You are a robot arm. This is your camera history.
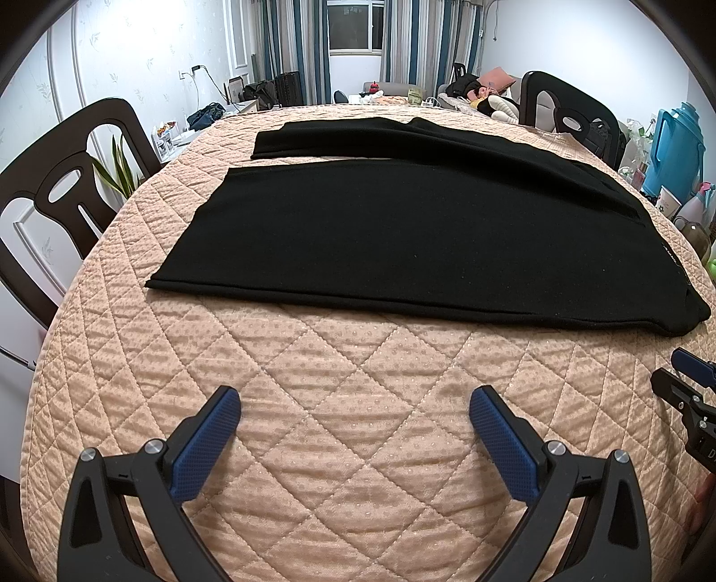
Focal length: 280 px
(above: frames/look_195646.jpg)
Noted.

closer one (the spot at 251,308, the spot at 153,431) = The spot at 153,431
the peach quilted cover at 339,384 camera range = 11.5 centimeters
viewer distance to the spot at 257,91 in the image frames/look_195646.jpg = 233.8 centimeters
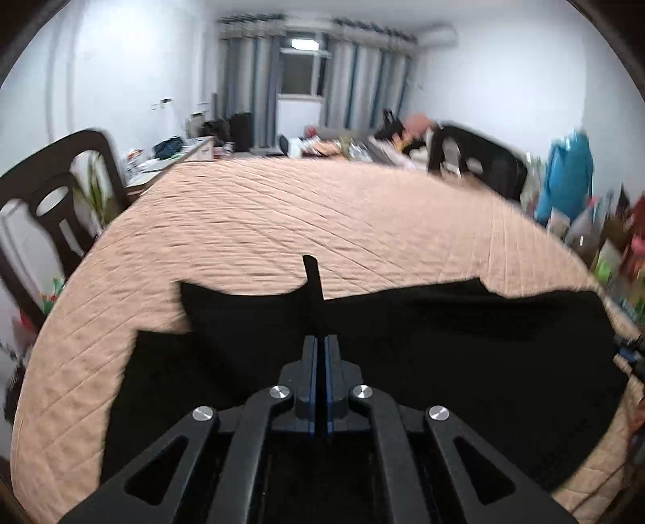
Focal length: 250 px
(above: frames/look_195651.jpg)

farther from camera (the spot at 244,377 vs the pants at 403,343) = The pants at 403,343
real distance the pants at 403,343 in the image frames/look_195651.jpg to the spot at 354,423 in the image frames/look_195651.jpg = 12.4 centimeters
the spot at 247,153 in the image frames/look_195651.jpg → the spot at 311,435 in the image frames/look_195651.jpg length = 394.5 centimeters
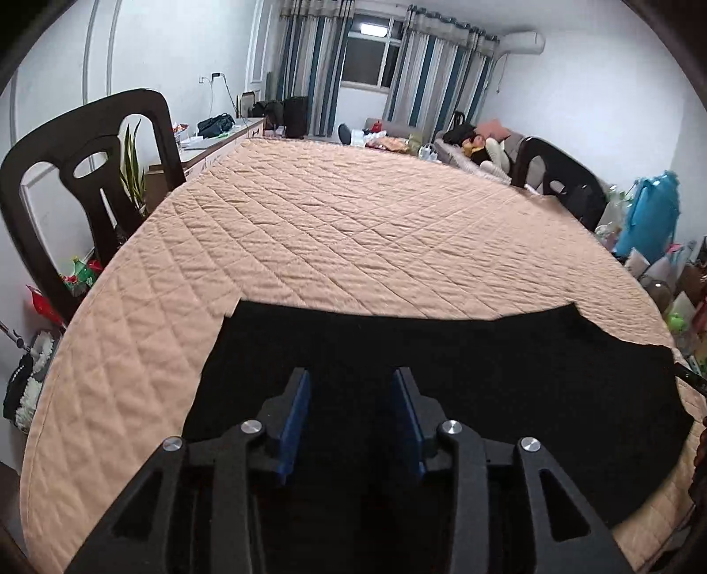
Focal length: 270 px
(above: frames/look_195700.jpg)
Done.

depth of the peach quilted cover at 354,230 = 26.7 centimeters
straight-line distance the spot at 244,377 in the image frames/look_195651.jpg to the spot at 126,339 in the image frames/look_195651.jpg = 11.2 centimeters
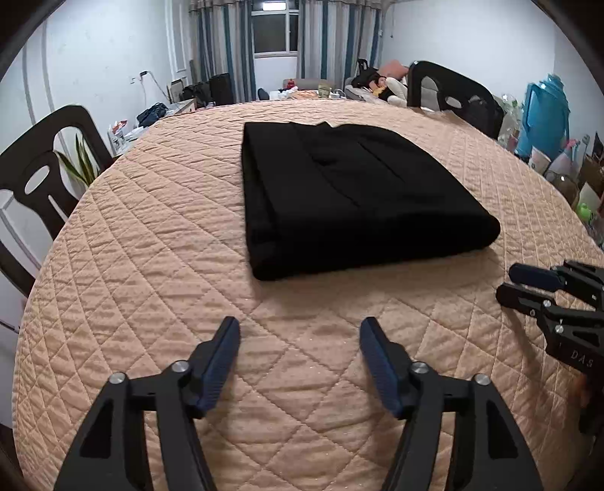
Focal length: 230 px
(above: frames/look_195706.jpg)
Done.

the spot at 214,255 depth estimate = 15.4 centimeters
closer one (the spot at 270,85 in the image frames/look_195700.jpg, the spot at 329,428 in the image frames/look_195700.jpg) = The spot at 329,428 in the image frames/look_195700.jpg
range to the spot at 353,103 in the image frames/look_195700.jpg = 321.2 centimeters
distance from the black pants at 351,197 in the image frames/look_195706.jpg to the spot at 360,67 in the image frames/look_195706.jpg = 420.4 centimeters
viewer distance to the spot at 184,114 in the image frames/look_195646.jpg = 144.2 centimeters
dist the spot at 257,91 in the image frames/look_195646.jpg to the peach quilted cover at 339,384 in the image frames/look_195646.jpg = 358.3 centimeters
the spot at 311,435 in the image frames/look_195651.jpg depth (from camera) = 6.3 centimeters
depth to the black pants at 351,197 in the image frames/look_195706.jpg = 14.7 centimeters
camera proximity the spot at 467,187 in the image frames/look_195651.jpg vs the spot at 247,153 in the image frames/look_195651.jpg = The spot at 467,187 in the image frames/look_195651.jpg
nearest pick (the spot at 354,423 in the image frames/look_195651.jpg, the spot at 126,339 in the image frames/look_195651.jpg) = The spot at 354,423 in the image frames/look_195651.jpg
